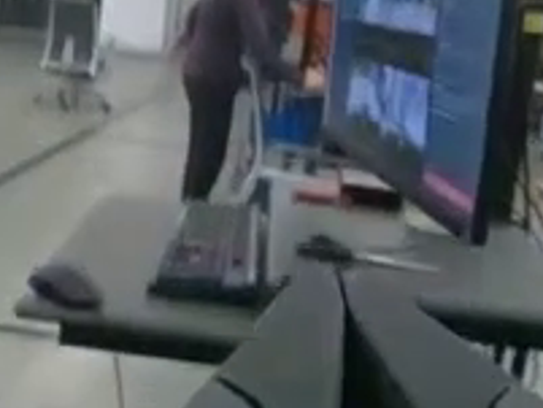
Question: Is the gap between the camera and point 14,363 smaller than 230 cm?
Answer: No.

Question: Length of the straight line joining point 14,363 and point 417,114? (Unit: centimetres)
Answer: 218.9 cm.

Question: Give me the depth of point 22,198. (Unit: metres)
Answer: 4.774 m.

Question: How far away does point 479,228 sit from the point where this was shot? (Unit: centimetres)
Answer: 102.1 cm.

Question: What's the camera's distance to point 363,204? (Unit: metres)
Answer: 1.640 m.

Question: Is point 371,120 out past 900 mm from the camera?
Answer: Yes.

